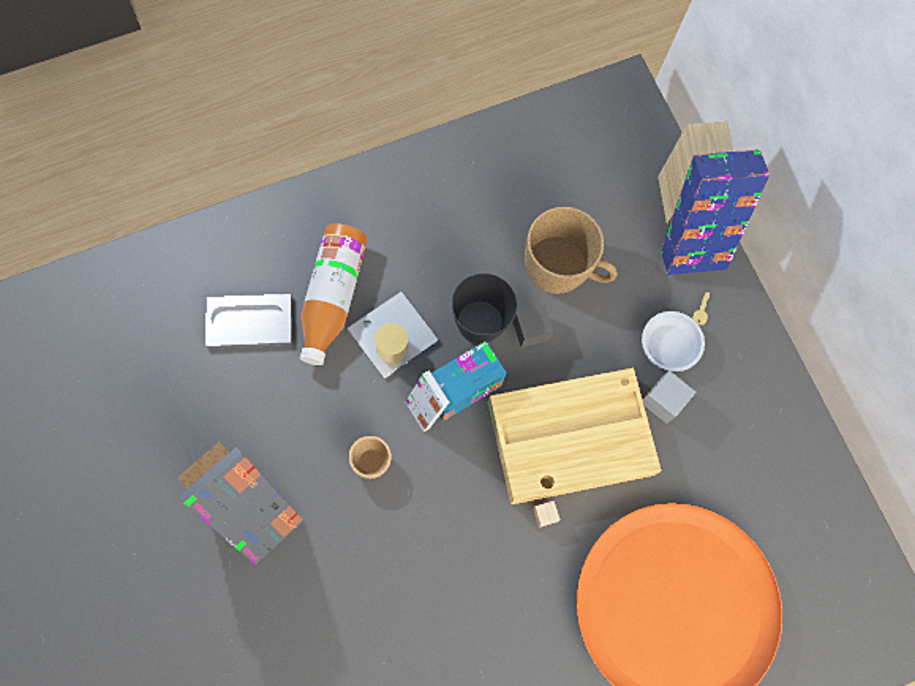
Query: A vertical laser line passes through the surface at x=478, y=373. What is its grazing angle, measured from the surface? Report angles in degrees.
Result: Approximately 90 degrees
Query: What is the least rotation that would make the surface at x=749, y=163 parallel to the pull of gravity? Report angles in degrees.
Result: Approximately 75 degrees
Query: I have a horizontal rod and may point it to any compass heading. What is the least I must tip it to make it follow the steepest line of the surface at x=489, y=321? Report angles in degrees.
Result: Approximately 0 degrees
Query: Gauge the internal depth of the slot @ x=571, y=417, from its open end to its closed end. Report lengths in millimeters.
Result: Approximately 8 millimeters
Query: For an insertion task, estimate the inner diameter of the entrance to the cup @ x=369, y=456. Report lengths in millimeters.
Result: Approximately 46 millimeters
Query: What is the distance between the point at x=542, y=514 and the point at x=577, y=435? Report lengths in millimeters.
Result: Approximately 108 millimeters
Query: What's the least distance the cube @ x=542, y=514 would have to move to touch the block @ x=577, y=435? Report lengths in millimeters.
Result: Approximately 8 millimeters
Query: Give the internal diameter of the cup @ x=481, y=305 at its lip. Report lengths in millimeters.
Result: Approximately 80 millimeters
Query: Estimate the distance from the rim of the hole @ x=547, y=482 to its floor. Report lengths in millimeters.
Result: Approximately 25 millimeters
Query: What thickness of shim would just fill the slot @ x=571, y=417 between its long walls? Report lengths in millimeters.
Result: Approximately 35 millimeters
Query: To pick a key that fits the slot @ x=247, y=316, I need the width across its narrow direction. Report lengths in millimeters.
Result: Approximately 31 millimeters
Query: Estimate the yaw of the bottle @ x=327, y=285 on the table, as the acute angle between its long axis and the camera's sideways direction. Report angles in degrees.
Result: Approximately 77 degrees
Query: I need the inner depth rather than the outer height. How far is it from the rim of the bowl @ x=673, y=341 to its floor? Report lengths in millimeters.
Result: Approximately 17 millimeters
